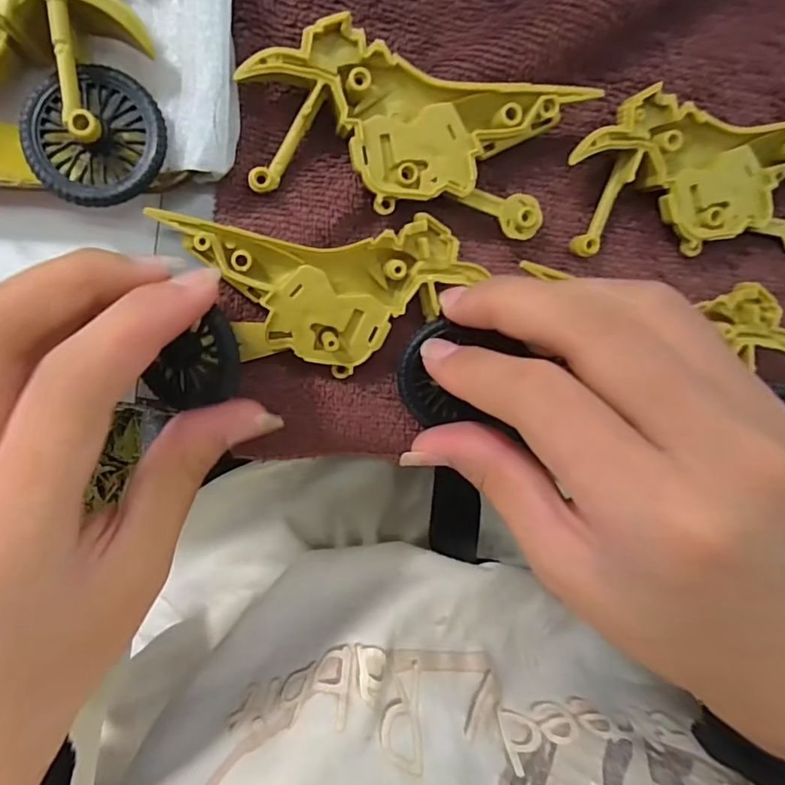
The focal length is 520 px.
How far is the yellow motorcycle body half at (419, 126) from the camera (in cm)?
16.2
